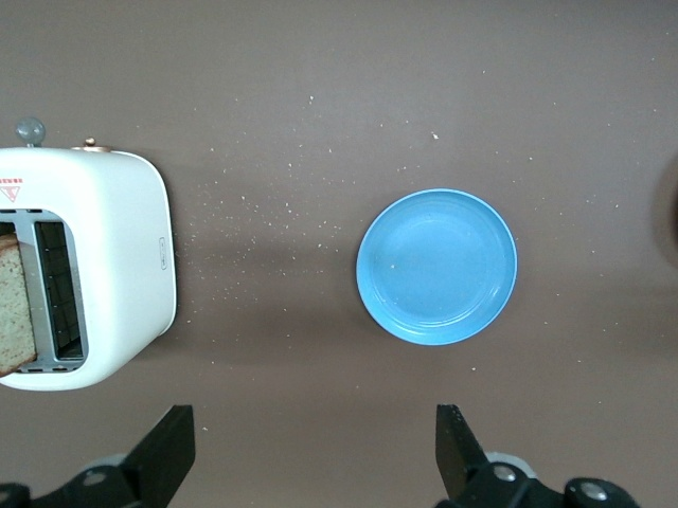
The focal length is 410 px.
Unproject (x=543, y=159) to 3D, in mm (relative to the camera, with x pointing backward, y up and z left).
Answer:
(-503, 122, -248)

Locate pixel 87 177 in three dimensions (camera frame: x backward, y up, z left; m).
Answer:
(-0.348, 0.069, 0.219)

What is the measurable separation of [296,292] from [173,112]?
0.262 meters

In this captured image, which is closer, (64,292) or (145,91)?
(64,292)

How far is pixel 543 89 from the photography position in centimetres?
48.6

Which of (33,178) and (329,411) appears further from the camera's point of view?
(329,411)

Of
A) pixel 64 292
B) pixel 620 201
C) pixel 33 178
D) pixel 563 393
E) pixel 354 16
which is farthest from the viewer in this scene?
pixel 563 393

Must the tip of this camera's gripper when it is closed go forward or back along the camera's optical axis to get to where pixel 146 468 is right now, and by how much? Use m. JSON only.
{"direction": "back", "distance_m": 0.050}

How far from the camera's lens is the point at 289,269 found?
0.524 metres

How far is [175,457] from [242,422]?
471mm

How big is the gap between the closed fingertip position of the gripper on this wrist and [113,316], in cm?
28.8

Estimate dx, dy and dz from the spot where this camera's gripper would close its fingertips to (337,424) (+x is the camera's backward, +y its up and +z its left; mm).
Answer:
(-406, -170, -3)

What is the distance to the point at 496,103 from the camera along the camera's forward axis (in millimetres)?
488

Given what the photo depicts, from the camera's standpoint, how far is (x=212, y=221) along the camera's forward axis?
20.02 inches

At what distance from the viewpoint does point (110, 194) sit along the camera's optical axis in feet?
1.210

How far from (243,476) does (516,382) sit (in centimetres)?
40.8

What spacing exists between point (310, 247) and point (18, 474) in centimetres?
52.7

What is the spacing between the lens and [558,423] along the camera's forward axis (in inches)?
22.75

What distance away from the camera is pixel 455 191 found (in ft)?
1.593

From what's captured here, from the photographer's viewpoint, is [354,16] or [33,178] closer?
[33,178]

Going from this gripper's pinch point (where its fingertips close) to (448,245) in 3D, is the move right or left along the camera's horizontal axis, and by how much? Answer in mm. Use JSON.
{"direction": "right", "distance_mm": 143}

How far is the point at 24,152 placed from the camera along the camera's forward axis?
33.8 centimetres

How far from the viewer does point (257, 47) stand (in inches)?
18.49

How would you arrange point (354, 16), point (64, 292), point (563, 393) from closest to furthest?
1. point (64, 292)
2. point (354, 16)
3. point (563, 393)

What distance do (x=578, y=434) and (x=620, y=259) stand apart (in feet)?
0.842

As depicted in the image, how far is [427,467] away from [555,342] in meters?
0.253

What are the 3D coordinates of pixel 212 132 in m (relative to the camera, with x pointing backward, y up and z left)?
(-0.487, 0.150, 0.155)
